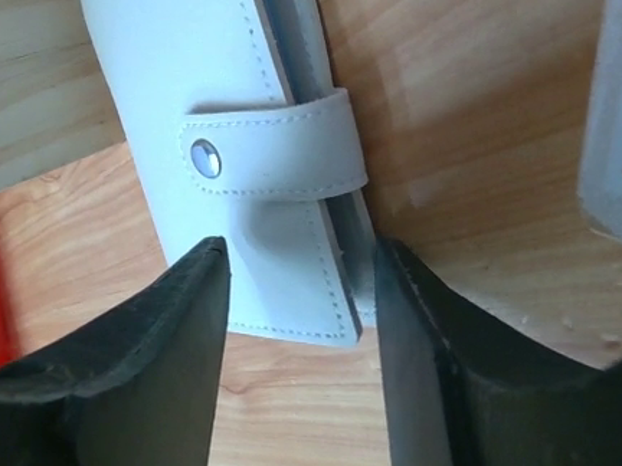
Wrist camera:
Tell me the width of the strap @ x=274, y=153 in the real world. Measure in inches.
0.8 in.
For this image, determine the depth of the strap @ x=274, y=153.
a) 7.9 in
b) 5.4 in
b
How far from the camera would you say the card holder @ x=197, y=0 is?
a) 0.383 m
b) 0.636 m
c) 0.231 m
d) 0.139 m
d
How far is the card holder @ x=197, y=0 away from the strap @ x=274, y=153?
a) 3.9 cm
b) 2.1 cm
a
